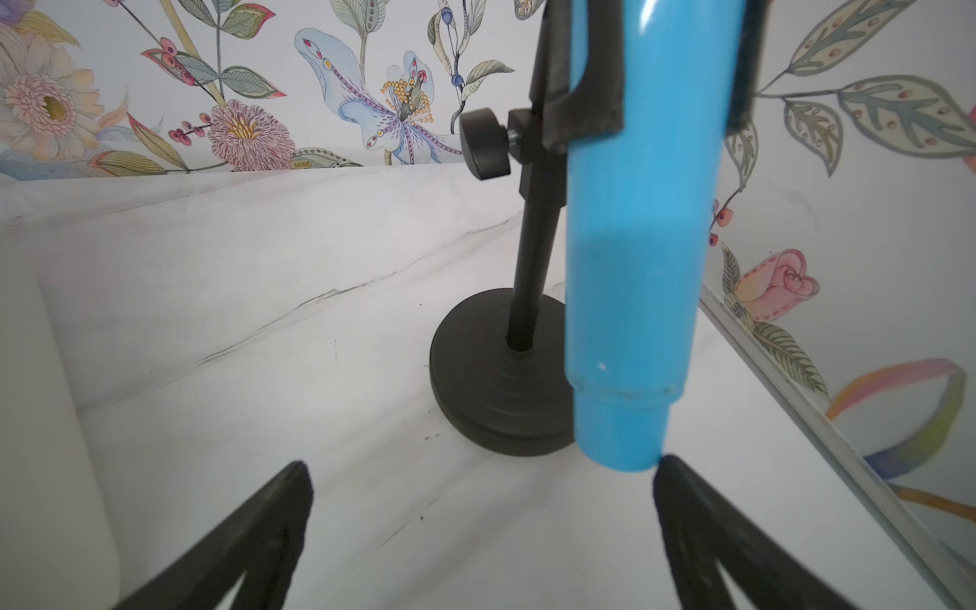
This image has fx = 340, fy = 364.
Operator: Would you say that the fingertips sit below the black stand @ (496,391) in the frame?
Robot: yes
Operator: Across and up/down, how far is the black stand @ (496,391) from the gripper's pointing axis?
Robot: 0.4 inches right, then 1.8 inches down
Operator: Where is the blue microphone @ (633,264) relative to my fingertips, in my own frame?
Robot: 1.4 inches right, then 2.3 inches up, then 0.4 inches forward
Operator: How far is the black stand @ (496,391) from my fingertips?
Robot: 3.9 inches
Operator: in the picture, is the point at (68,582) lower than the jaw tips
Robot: yes
